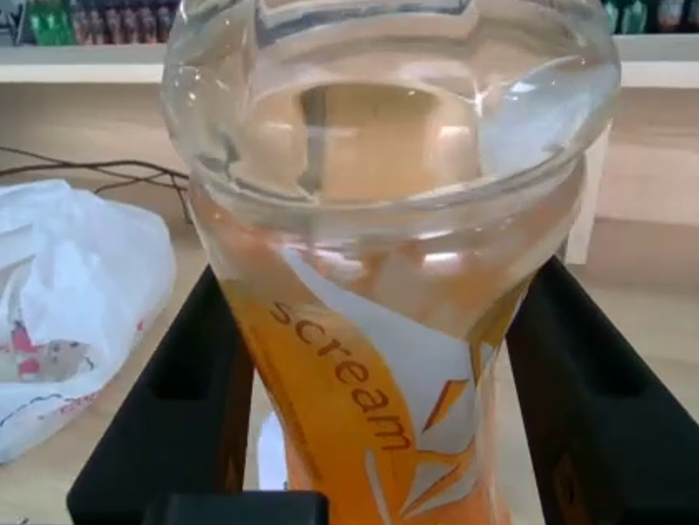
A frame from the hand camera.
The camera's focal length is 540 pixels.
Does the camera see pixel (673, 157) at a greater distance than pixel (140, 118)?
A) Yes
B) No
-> B)
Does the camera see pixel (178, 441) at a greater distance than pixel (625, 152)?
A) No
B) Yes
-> A)
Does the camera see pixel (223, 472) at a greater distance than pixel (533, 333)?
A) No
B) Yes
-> A)
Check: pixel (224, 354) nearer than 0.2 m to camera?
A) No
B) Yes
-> B)
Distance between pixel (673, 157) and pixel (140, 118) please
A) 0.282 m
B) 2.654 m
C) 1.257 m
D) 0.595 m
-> D)
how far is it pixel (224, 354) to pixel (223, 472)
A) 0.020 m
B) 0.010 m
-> A)
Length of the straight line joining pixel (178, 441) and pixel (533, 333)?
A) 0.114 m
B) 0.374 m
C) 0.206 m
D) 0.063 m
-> D)
